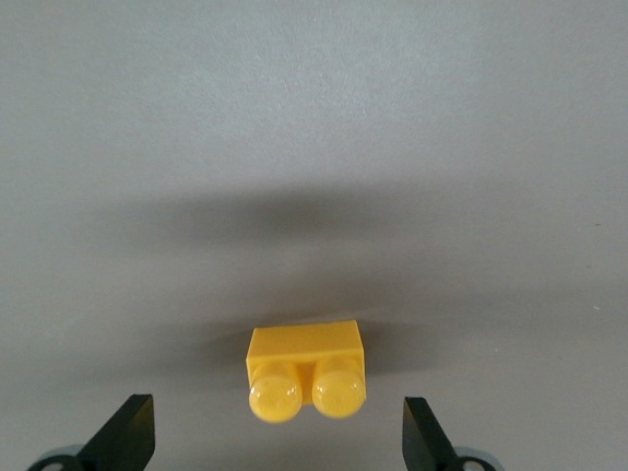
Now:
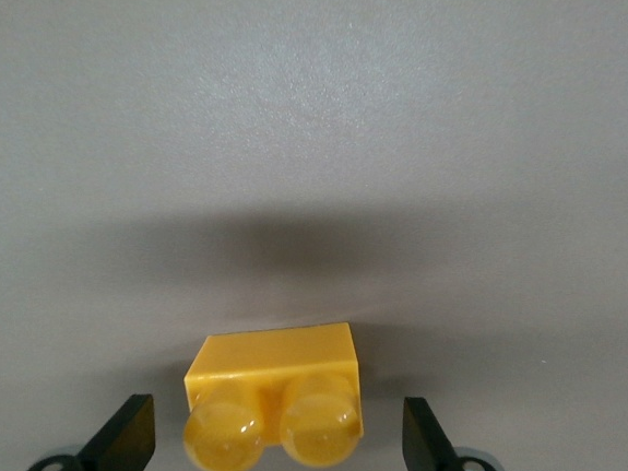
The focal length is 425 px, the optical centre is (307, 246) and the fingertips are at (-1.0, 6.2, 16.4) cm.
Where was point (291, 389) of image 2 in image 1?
[318, 366]
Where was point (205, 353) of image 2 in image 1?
[256, 341]
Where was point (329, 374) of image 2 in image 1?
[343, 357]
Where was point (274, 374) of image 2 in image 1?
[306, 356]
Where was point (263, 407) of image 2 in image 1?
[300, 377]
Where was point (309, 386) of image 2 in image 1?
[330, 365]
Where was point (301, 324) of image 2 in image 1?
[321, 320]
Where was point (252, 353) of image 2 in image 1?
[289, 341]
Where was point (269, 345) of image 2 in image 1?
[300, 337]
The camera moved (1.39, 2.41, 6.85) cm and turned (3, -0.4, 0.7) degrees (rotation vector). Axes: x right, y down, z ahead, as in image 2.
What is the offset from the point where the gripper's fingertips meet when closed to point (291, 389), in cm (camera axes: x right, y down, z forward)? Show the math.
Same point in image 1: (318, 366)
Lens distortion: small
With the camera's turn undone = (318, 366) rotated by (-3, 0.4, -0.7) degrees = (323, 390)
Parallax in x = 323 - 291 = 32 px
Pixels from centre = 323 - 307 = 16 px
Depth = (focal length * move right - pixels from centre * move ahead) / parallax = (425 * 1.39 - 16 * 6.85) / 32 = (590.75 - 109.6) / 32 = 481.15 / 32 = 15.0 cm
Right of the camera = (x - centre x) * depth / focal length = (291 - 307) * 15.0 / 425 = -0.6 cm
Down from the camera = (y - centre y) * depth / focal length = (389 - 246) * 15.0 / 425 = 5.0 cm
From the fingertips = (right, down, depth) - fingertips = (-0.6, 5.0, 15.0) - (-1.0, 6.2, 16.4) = (0.4, -1.2, -1.4) cm
Is that point where the fingertips would close? maybe
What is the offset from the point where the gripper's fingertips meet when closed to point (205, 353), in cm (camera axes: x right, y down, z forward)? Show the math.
Same point in image 1: (256, 341)
Lens distortion: small
With the camera's turn undone = (256, 341) rotated by (-3, 0.4, -0.7) degrees = (260, 365)
Parallax in x = 260 - 205 = 55 px
Pixels from centre = 260 - 307 = -47 px
Depth = (focal length * move right - pixels from centre * move ahead) / parallax = (425 * 1.39 - (-47) * 6.85) / 55 = (590.75 - (-321.95)) / 55 = 912.7 / 55 = 16.6 cm
Right of the camera = (x - centre x) * depth / focal length = (205 - 307) * 16.6 / 425 = -4.0 cm
Down from the camera = (y - centre y) * depth / focal length = (353 - 246) * 16.6 / 425 = 4.2 cm
From the fingertips = (right, down, depth) - fingertips = (-4.0, 4.2, 16.6) - (-1.0, 6.2, 16.4) = (-3.0, -2.0, 0.2) cm
Is that point where the fingertips would close? no
